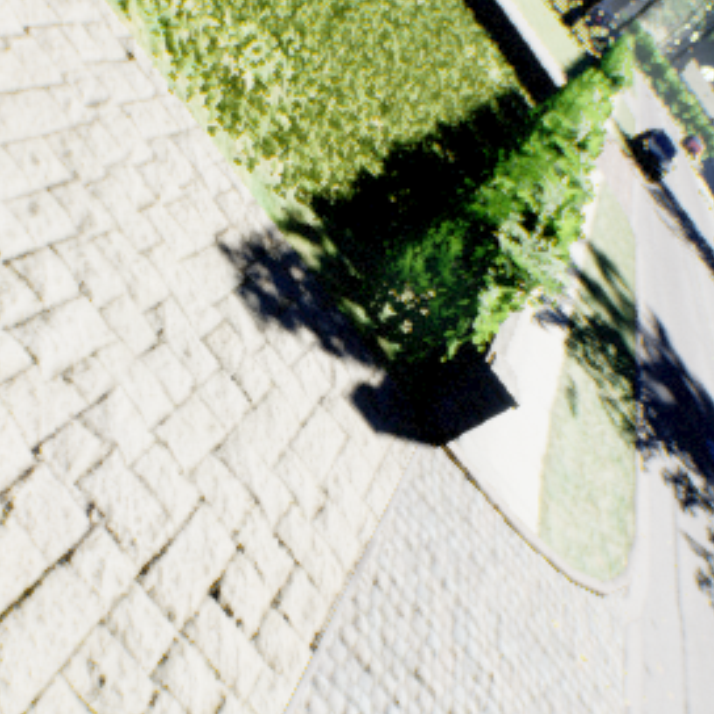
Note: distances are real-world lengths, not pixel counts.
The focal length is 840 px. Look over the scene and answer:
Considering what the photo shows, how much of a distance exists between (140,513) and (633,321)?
16226mm

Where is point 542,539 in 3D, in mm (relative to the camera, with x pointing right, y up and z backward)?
(1891, -1914, -8944)

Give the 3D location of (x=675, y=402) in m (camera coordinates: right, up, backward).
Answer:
(6.73, -1.01, -18.64)

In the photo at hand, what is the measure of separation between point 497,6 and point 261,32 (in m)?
16.9

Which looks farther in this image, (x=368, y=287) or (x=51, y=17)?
(x=368, y=287)

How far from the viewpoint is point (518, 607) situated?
25.6 ft

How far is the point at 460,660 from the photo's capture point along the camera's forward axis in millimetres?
6615

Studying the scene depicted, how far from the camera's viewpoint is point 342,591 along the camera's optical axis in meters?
5.96

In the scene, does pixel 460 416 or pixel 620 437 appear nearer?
pixel 460 416

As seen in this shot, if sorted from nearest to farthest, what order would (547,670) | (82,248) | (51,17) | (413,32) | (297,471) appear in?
(82,248) < (297,471) < (51,17) < (547,670) < (413,32)

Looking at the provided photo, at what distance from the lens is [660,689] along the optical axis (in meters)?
9.55

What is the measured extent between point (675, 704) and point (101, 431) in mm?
7749

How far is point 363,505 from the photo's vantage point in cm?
677

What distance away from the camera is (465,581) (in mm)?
7344

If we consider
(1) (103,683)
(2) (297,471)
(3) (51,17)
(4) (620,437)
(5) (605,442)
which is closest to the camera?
(1) (103,683)

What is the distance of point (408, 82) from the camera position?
590 inches

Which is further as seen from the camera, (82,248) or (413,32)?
(413,32)

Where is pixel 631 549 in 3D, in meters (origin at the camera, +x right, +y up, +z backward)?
(3.43, -2.46, -10.98)

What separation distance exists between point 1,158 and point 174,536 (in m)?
2.79

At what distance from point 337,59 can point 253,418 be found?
787 cm

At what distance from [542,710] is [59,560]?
4.71 metres

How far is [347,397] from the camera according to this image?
7.49m

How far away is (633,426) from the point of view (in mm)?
14359
